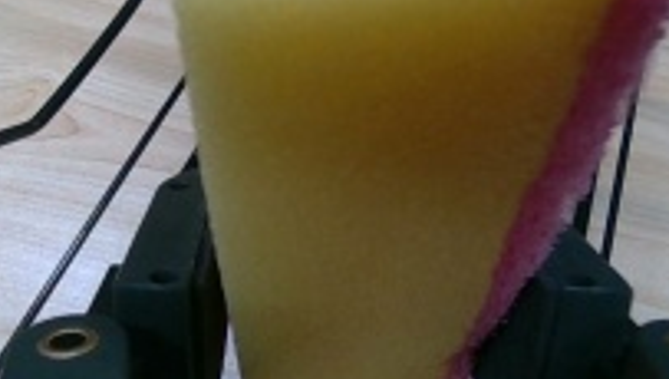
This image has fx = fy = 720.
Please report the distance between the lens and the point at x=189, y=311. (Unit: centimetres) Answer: 7.3 centimetres.
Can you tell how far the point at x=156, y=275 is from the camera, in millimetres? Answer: 75 millimetres.
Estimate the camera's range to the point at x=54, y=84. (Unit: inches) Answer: 8.8 inches.
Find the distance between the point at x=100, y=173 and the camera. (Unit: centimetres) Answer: 20.4 centimetres.
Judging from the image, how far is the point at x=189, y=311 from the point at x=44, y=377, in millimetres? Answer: 16 millimetres.
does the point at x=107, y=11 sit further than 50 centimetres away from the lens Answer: No.
